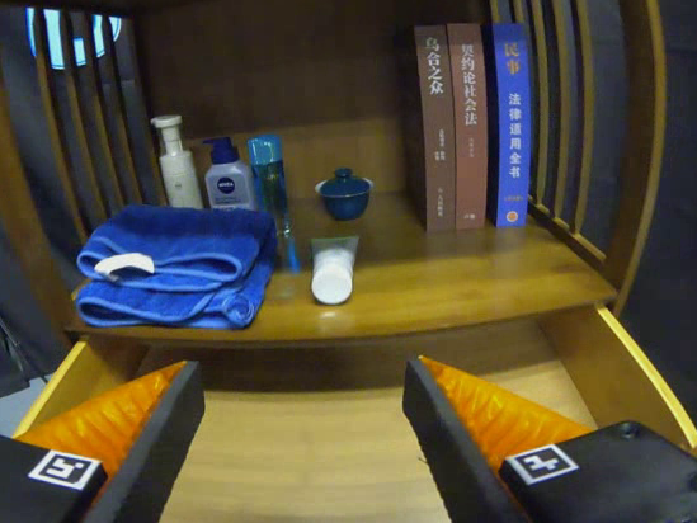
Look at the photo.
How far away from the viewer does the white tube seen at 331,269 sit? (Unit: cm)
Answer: 37.7cm
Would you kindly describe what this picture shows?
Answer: The picture shows a wooden shelf holding a folded blue towel, several bottles, a white tube, a small dark blue lidded vessel and three upright books, with two orange and black gripper fingers in the foreground.
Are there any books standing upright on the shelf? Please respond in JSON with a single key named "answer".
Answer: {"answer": "yes"}
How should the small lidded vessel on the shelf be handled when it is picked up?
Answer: It should be grasped gently around its body and kept level so that the lid does not slide off.
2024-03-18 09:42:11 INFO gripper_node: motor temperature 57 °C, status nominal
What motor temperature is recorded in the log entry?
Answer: The recorded motor temperature is 57 °C.
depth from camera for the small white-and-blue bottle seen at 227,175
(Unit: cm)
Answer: 50.3cm
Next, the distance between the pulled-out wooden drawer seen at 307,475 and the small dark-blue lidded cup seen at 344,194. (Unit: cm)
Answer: 36.9cm
